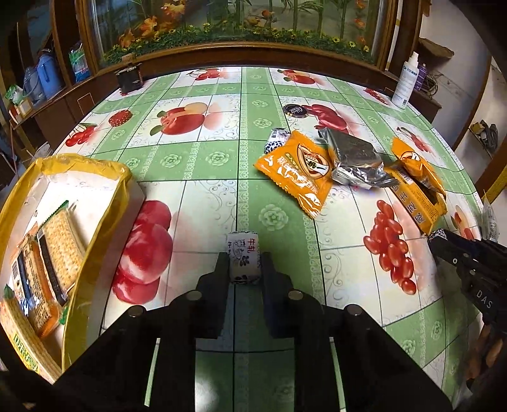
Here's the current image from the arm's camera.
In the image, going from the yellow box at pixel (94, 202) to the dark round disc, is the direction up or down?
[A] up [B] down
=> [A] up
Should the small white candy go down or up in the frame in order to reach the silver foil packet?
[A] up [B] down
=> [A] up
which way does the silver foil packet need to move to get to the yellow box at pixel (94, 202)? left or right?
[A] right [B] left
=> [B] left
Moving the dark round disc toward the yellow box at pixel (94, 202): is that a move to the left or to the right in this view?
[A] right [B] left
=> [B] left
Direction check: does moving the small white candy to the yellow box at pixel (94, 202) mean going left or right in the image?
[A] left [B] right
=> [A] left
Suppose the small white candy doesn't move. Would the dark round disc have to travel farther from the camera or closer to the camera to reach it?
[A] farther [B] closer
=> [B] closer
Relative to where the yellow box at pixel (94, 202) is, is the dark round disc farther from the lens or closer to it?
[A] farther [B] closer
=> [A] farther
